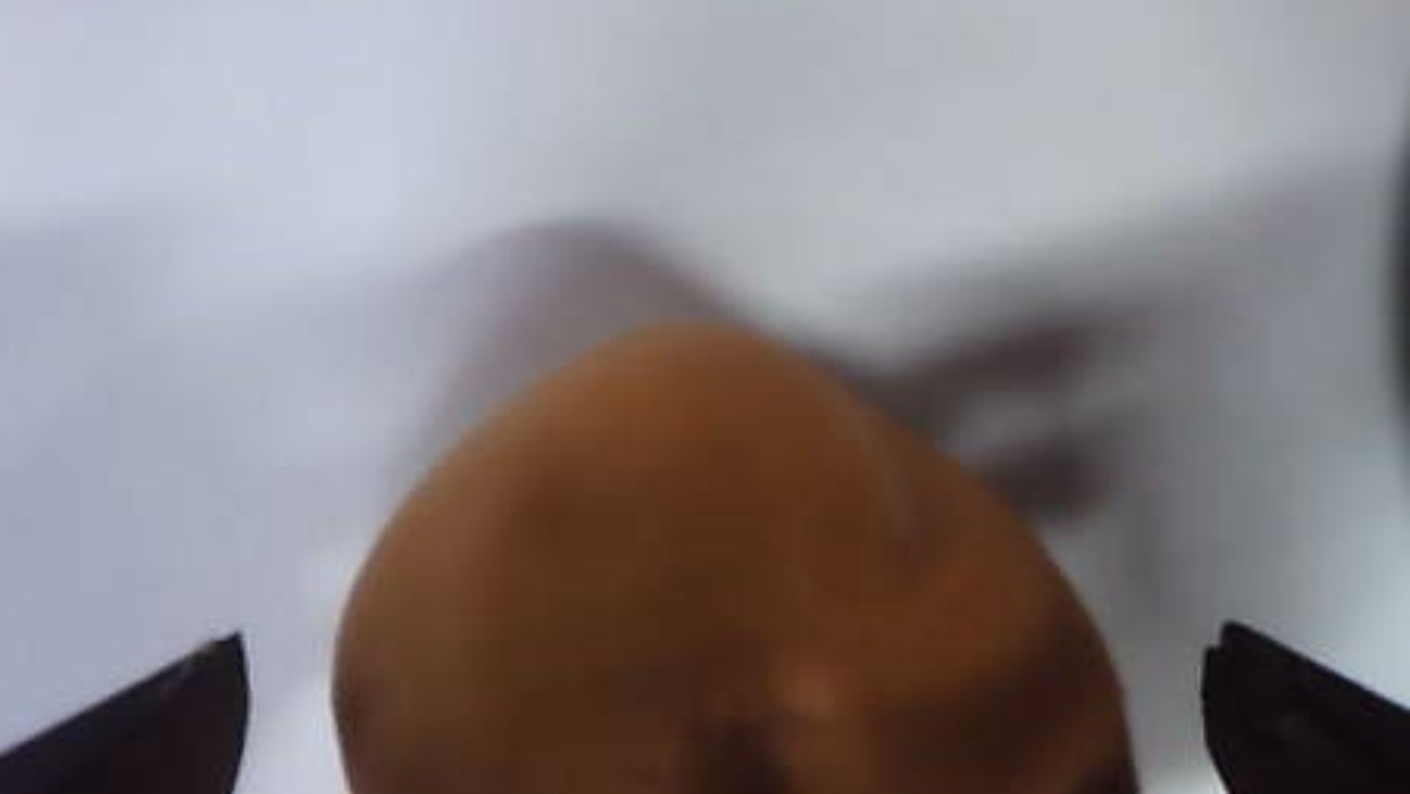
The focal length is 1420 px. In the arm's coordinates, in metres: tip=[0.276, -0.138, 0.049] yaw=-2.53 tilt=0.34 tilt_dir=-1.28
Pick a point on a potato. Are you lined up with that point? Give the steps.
Potato: at (758, 736)
Going straight down, the gripper lands at: (732, 679)
Offset right in the image ≈ -0.002 m
Offset up in the image ≈ 0.004 m
Image right, in the arm's axes = (cos(yaw), sin(yaw)) = (cos(-2.53), sin(-2.53)) = (-0.819, -0.574)
Image up, in the arm's axes = (-sin(yaw), cos(yaw)) = (0.574, -0.819)
Move = offset right * image right + offset up * image up = -0.002 * (-0.819, -0.574) + 0.004 * (0.574, -0.819) = (0.004, -0.002) m
Target = tip + move = (0.276, -0.138) + (0.004, -0.002) = (0.280, -0.140) m
Distance to move = sqrt(0.004^2 + (-0.002)^2) = 0.004 m
Lined up (within 0.02 m)? 0.004 < 0.02, so yes
